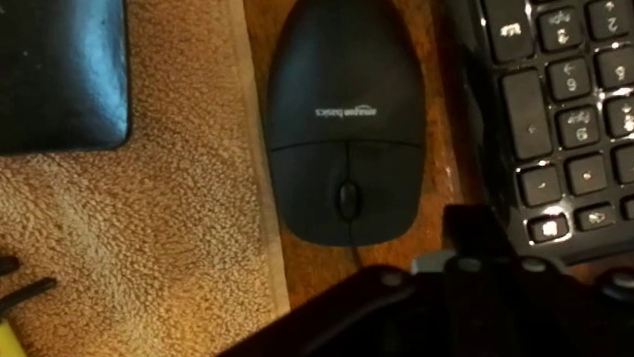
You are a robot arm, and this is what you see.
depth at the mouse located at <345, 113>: 20 centimetres.
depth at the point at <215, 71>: 23 centimetres.
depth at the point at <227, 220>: 24 centimetres.
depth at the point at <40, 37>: 21 centimetres.
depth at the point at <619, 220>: 21 centimetres.
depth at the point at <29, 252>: 25 centimetres.
